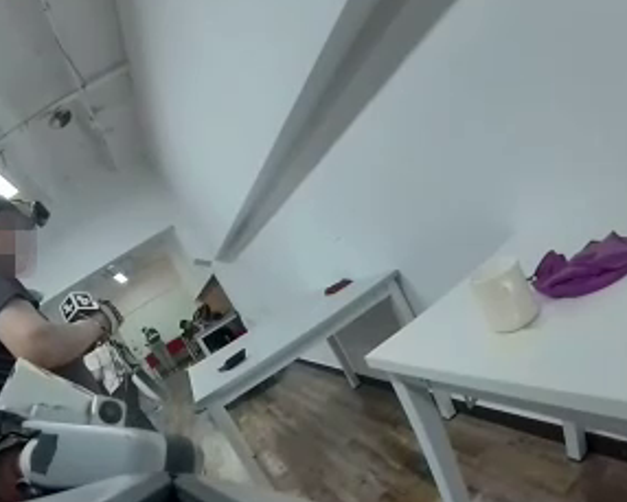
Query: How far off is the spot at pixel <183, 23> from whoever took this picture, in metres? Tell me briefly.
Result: The camera sees the spot at pixel <183, 23> at a depth of 1.410 m.
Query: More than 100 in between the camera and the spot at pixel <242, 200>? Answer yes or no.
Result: no
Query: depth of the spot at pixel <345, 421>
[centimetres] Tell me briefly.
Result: From the lens, the spot at pixel <345, 421> is about 194.9 cm away.
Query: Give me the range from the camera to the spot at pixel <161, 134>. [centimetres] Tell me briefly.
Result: The camera is separated from the spot at pixel <161, 134> by 270.8 cm.
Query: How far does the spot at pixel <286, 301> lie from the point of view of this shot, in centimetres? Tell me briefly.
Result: Measured from the camera, the spot at pixel <286, 301> is 285.7 cm away.
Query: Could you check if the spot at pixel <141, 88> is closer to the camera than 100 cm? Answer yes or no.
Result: no
